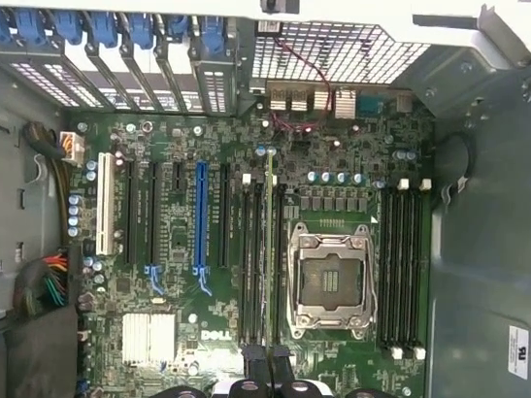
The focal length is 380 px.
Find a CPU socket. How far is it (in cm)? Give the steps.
Location: (332, 296)
Opposite edges: (331, 234), (331, 328)
Span in pixels = 328 − 234 = 94 px
Real span ≈ 8.4 cm
Depth = focal length × real span ÷ span in pixels = 380 × 8.4 ÷ 94 = 34.0 cm
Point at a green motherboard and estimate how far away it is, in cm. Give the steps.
Location: (215, 203)
Opposite edges: (85, 266), (427, 250)
Span in pixels = √((427 − 85)² + (266 − 250)²) = 342 px
Real span ≈ 30.4 cm
Depth = focal length × real span ÷ span in pixels = 380 × 30.4 ÷ 342 = 33.8 cm
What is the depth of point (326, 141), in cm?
34.3
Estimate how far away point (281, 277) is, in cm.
34.0
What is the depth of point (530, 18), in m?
0.198
